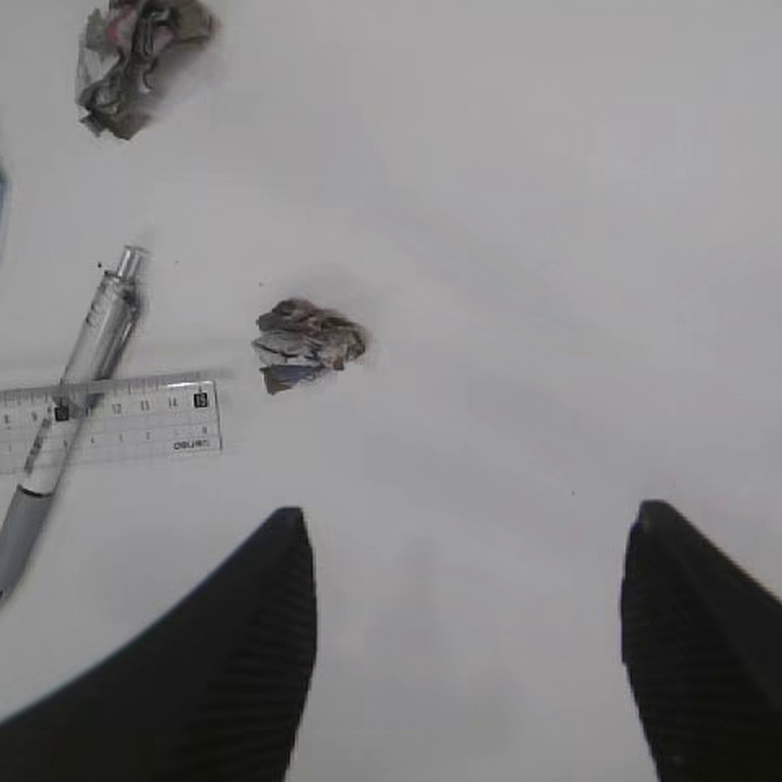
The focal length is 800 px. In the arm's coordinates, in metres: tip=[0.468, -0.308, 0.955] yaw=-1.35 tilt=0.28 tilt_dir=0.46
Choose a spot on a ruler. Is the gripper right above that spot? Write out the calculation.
Ruler: at (162, 416)
Going straight down, the gripper lands at: (486, 360)
Gap right in the picture ≈ -0.116 m
Gap up in the picture ≈ -0.020 m
Picture right, in the arm's axes = (cos(yaw), sin(yaw)) = (cos(-1.35), sin(-1.35)) = (0.219, -0.976)
Picture up, in the arm's axes = (-sin(yaw), cos(yaw)) = (0.976, 0.219)
Move = gap right × picture right + gap up × picture up = -0.116 × (0.219, -0.976) + (-0.020) × (0.976, 0.219) = (-0.045, 0.109) m
Goal = tip + move = (0.468, -0.308) + (-0.045, 0.109) = (0.423, -0.199) m
Distance to move = √((-0.045)² + 0.109²) = 0.118 m
Lined up (within 0.02 m)? 0.118 ≥ 0.02, so no
